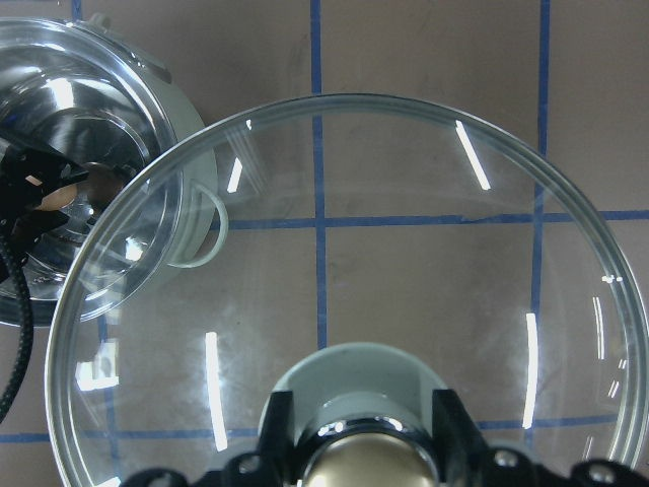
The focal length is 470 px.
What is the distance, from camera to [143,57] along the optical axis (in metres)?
0.38

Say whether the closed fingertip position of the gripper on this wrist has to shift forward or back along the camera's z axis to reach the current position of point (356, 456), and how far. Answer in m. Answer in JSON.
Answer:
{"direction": "back", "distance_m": 0.033}

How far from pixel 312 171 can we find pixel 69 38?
0.776ft

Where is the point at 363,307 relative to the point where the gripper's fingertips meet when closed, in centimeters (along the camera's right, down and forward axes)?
(2.5, 1.4, 35.7)

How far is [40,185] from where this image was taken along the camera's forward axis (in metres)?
0.34

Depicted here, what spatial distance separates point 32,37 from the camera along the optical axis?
1.154 feet

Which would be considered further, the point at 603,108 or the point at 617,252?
the point at 603,108

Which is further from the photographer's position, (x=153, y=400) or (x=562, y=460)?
(x=562, y=460)

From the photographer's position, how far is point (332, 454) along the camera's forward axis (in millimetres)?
128

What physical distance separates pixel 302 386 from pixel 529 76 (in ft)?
1.50

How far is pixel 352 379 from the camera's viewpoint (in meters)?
0.15

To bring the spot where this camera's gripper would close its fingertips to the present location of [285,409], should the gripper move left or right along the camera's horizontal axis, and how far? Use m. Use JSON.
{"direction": "left", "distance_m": 0.024}

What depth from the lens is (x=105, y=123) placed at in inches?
17.80

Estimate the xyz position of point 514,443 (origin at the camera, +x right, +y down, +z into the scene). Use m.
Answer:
(0.206, 0.227, 0.522)

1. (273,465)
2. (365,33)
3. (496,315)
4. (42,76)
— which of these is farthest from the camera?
(496,315)

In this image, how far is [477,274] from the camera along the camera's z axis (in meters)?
0.51

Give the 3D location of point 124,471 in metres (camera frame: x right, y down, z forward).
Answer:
(-0.213, 0.239, 0.483)

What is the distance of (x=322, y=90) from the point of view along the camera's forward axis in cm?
48.7

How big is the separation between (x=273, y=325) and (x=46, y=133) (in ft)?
0.96

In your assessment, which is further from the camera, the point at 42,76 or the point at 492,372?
the point at 492,372

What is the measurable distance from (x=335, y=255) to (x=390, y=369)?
358mm

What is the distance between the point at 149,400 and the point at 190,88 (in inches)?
12.73

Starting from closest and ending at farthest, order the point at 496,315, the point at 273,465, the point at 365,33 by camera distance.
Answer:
the point at 273,465 → the point at 365,33 → the point at 496,315

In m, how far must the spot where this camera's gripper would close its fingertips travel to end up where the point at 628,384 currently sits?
0.12

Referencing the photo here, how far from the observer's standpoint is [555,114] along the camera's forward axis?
49.3 centimetres

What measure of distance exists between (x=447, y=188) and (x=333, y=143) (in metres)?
0.13

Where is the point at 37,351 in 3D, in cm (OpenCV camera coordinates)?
(-32.8, 12.4, 52.1)
